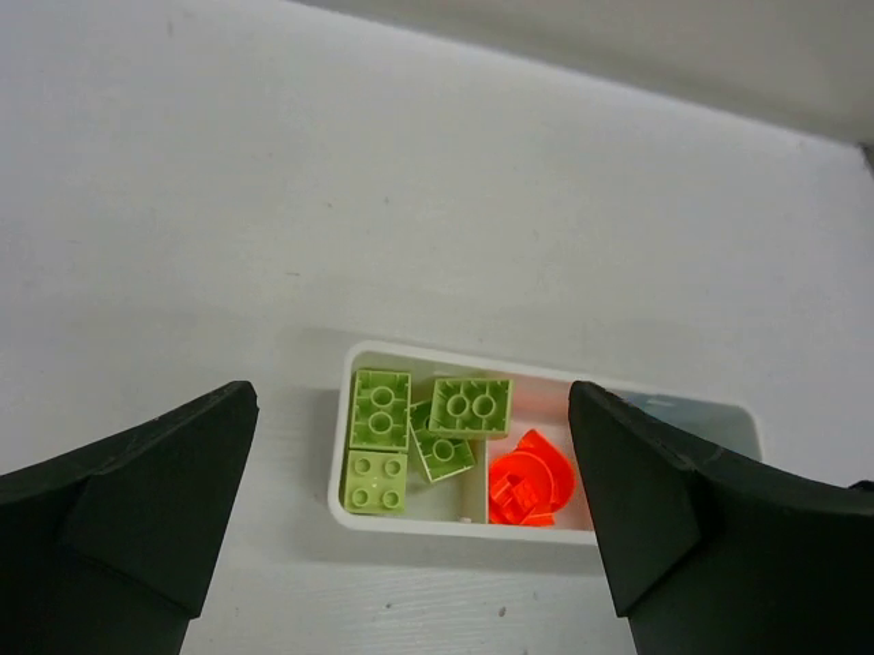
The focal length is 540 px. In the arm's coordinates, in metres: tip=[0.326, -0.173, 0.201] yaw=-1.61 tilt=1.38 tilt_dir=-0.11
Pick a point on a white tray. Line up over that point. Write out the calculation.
White tray: at (344, 410)
Where the gripper would land: (337, 490)
Gap right in the image ≈ -0.001 m
Gap up in the image ≈ 0.037 m
Image right, in the arm's axes = (cos(yaw), sin(yaw)) = (cos(-1.61), sin(-1.61)) = (-0.039, -0.999)
Image up, in the arm's axes = (-sin(yaw), cos(yaw)) = (0.999, -0.039)
Move = gap right × image right + gap up × image up = -0.001 × (-0.039, -0.999) + 0.037 × (0.999, -0.039) = (0.037, 0.000) m
Goal = tip + move = (0.326, -0.173) + (0.037, 0.000) = (0.363, -0.173) m
Distance to move = √(0.037² + 0.000²) = 0.037 m
Lined up before the move (within 0.02 m)? 0.037 ≥ 0.02, so no
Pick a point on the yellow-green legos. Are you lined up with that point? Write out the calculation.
Yellow-green legos: at (417, 416)
Where the gripper would land: (337, 490)
Gap right in the image ≈ 0.048 m
Gap up in the image ≈ 0.050 m
Image right, in the arm's axes = (cos(yaw), sin(yaw)) = (cos(-1.61), sin(-1.61)) = (-0.039, -0.999)
Image up, in the arm's axes = (-sin(yaw), cos(yaw)) = (0.999, -0.039)
Move = gap right × image right + gap up × image up = 0.048 × (-0.039, -0.999) + 0.050 × (0.999, -0.039) = (0.048, -0.050) m
Goal = tip + move = (0.326, -0.173) + (0.048, -0.050) = (0.374, -0.223) m
Distance to move = √(0.048² + (-0.050)²) = 0.069 m
Lined up (within 0.02 m)? 0.069 ≥ 0.02, so no
